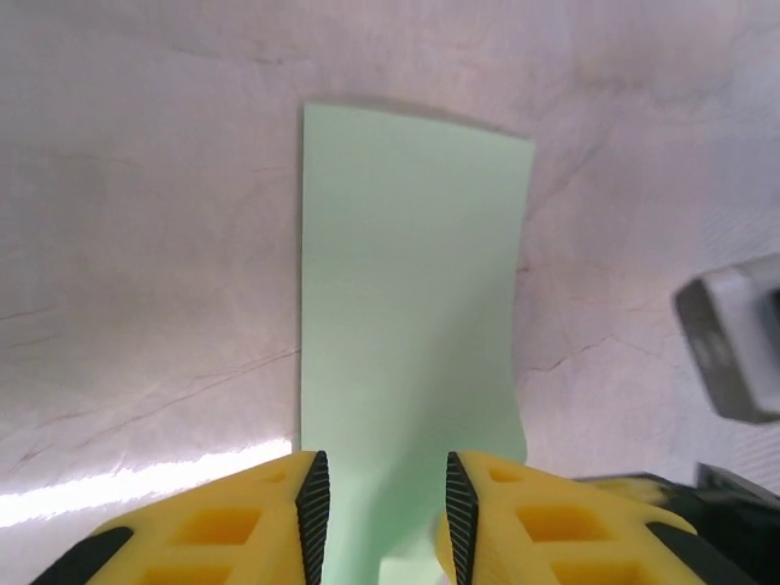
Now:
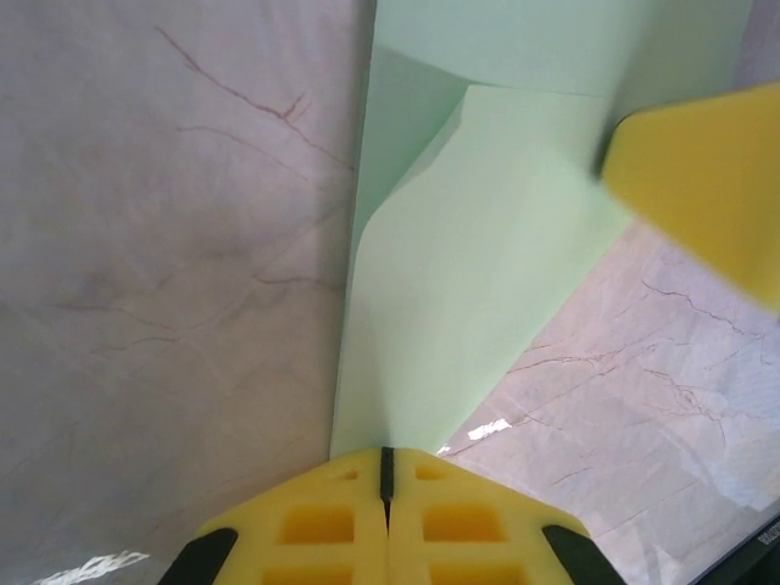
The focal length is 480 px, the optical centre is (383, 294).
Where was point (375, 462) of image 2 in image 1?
on the gripper
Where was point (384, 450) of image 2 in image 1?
on the gripper
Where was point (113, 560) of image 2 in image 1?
out of view
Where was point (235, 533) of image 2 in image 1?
on the gripper
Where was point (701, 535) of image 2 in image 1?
out of view
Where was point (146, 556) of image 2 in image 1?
out of view
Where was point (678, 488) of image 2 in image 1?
out of view
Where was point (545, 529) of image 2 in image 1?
on the gripper
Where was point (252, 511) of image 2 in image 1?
on the gripper
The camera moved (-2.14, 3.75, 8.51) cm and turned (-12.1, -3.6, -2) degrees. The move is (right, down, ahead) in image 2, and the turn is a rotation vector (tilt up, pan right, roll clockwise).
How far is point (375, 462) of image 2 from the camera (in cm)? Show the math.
In image 1: it moves with the camera, so can't triangulate
Estimated depth ≈ 8.2 cm
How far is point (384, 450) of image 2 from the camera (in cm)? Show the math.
In image 1: it moves with the camera, so can't triangulate
Estimated depth ≈ 8.6 cm
